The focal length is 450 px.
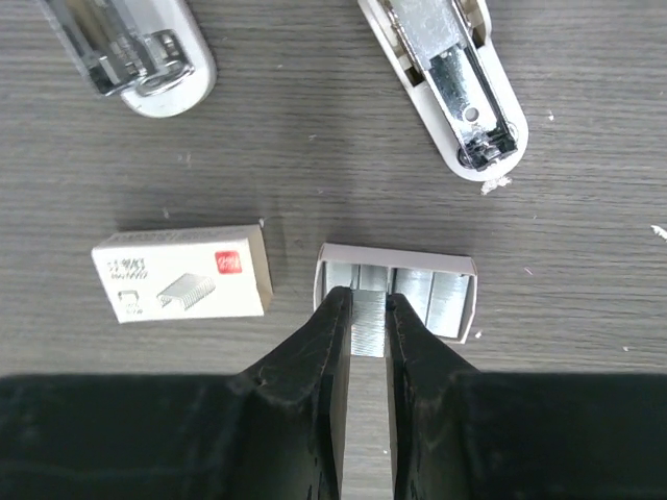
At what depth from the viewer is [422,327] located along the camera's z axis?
0.11 metres

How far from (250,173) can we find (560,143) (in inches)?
4.10

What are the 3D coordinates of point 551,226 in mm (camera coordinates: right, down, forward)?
(78, -8, 153)

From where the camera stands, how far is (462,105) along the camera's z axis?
124 mm

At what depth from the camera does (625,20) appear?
123 millimetres

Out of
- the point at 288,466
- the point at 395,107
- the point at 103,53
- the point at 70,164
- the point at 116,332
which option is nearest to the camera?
the point at 288,466

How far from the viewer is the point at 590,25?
125 millimetres

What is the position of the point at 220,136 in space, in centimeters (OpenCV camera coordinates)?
(-3.7, -3.8, 15.4)

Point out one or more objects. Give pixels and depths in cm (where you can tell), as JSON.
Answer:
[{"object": "staples", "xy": [369, 333]}, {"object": "table", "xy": [663, 125], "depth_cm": 13.4}, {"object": "box", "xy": [181, 273], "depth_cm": 16.0}, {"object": "stapler", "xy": [168, 78], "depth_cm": 13.7}]

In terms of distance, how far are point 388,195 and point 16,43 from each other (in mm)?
126

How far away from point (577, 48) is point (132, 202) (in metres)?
0.16

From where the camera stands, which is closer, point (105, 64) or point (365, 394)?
point (105, 64)

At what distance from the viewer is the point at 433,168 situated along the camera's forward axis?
0.15m

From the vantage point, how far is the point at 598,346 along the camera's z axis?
0.17 meters

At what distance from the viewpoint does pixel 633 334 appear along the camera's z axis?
168mm

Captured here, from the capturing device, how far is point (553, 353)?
17.6 cm

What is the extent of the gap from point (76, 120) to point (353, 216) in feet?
0.32

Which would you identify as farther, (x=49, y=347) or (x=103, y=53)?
(x=49, y=347)
